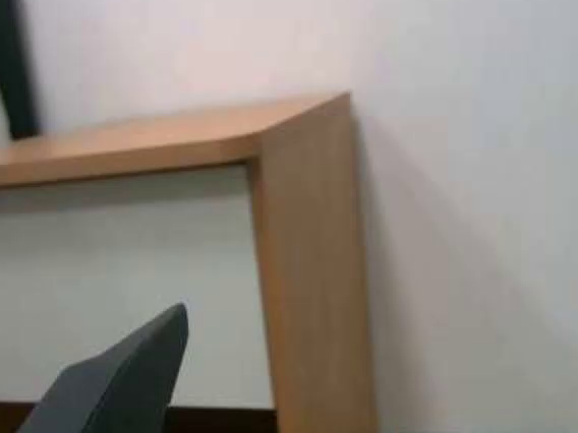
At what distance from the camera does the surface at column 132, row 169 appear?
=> 36.5 centimetres
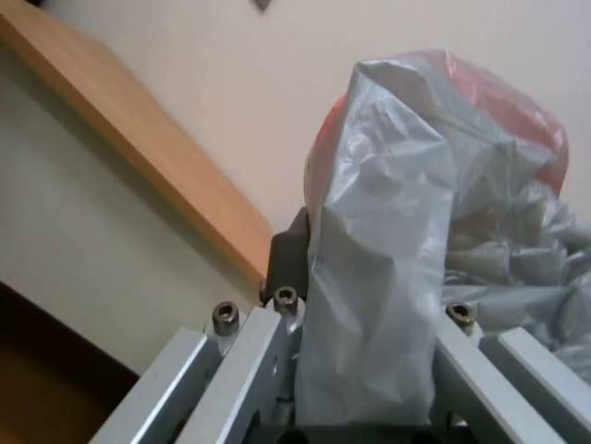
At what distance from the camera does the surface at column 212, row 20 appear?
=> 57.4 centimetres
